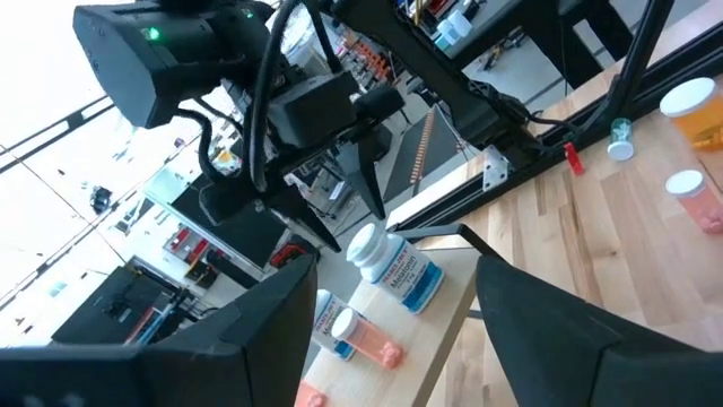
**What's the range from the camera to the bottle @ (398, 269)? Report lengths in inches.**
12.9 in.

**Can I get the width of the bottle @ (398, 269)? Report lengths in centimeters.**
4.8 cm.

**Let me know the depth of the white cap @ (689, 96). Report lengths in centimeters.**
35.7 cm.

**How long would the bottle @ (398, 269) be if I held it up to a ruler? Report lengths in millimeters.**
90 mm.

